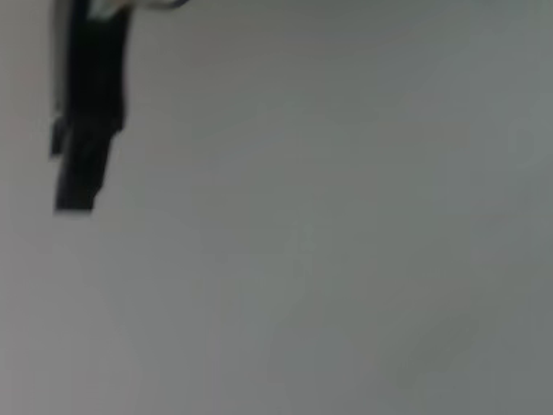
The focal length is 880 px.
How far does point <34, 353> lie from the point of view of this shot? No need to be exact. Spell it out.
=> Fifty-one centimetres.
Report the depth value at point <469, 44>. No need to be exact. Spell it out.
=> Fifty-nine centimetres.
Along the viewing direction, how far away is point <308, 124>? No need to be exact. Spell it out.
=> Fifty-seven centimetres.
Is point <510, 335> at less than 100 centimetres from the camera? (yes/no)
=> Yes.
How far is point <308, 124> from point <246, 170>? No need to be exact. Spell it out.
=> Five centimetres.
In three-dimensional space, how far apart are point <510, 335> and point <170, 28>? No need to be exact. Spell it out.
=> Thirty-two centimetres.
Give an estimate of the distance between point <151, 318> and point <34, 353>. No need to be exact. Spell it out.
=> Seven centimetres.
